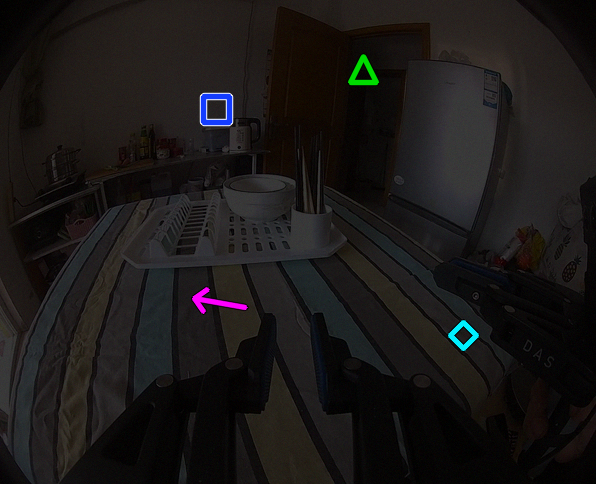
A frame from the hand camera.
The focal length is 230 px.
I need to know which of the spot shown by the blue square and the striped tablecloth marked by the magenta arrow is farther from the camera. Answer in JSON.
{"value": "spot shown by the blue square"}
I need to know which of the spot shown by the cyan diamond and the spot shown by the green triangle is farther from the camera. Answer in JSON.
{"value": "spot shown by the green triangle"}
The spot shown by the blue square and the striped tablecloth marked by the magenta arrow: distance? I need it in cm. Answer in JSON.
{"value_cm": 175.5}
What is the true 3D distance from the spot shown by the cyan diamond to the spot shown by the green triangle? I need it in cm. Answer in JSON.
{"value_cm": 361.1}
